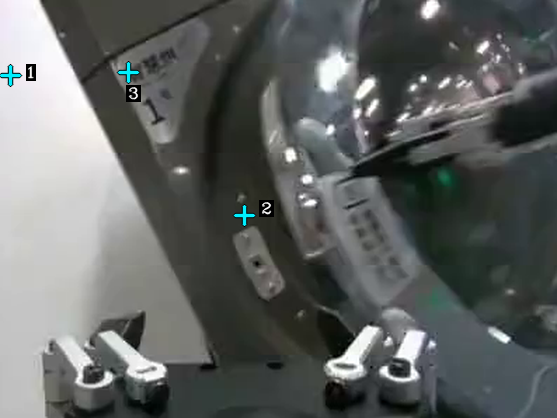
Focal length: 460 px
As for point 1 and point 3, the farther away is point 1.
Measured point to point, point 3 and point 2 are 0.8 feet apart.
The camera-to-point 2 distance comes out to 1.9 feet.
